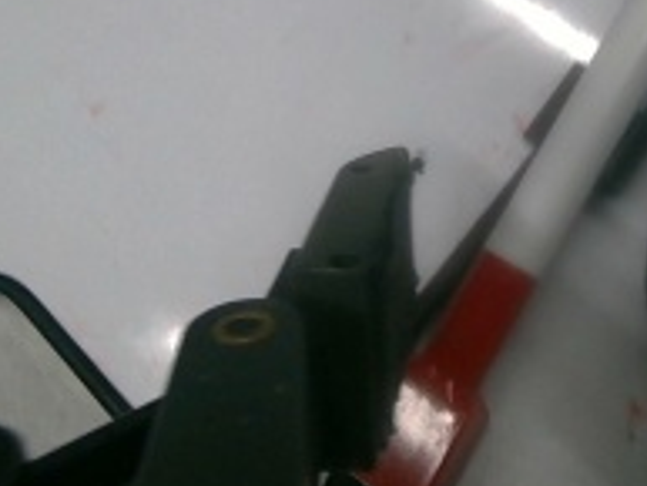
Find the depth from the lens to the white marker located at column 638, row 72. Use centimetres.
10.8 cm
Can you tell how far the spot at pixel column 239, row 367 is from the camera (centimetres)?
6.8 cm
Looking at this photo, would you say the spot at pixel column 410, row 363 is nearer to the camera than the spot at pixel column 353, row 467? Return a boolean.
false
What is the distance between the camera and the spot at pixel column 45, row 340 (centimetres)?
15.1 cm
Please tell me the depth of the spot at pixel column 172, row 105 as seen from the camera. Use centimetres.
15.2 cm
